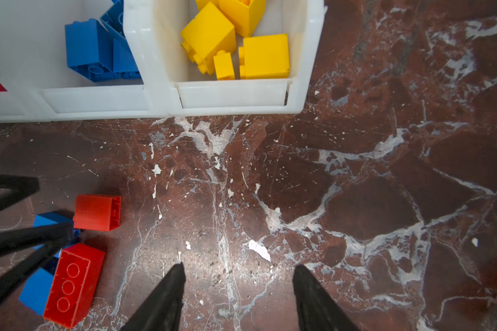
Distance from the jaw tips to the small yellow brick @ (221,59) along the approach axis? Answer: 12.7 centimeters
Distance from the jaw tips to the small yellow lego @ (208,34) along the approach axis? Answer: 13.8 centimeters
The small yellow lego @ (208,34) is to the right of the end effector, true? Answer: no
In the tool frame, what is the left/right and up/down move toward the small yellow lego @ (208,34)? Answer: 2.2 centimeters left, 10.8 centimeters up
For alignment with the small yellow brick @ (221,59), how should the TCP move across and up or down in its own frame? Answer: 1.1 centimeters left, 9.0 centimeters up
